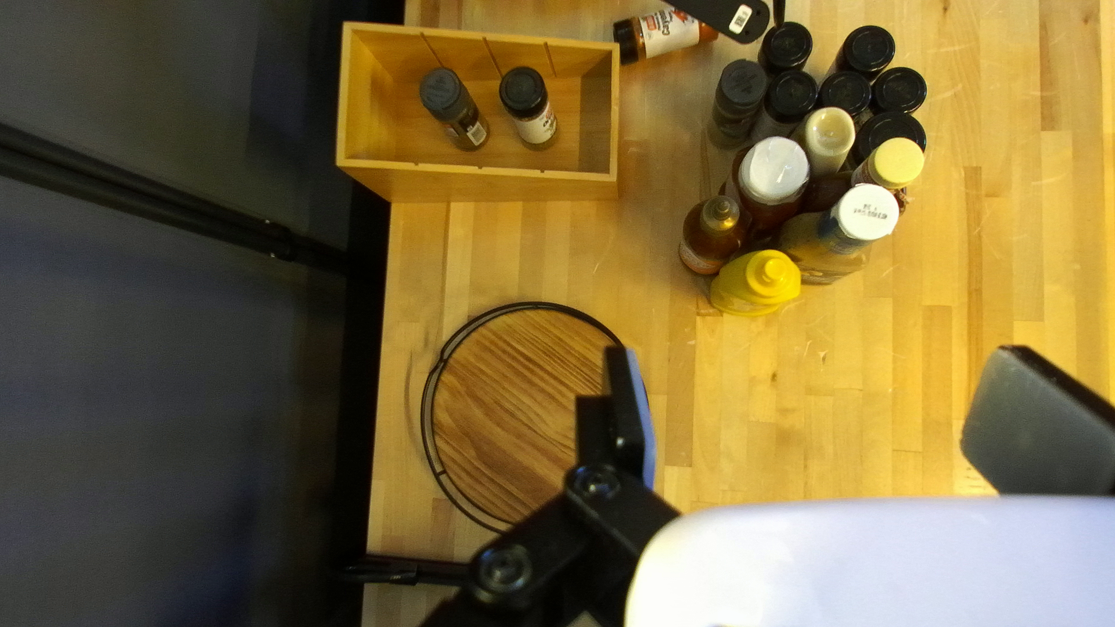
- For my lab report, what is the width of the white cap at (776, 164)?
- 5.8 centimetres
- Can you tell me which is farther away, the white cap at (776, 164) or the wooden box at (547, 175)?
- the wooden box
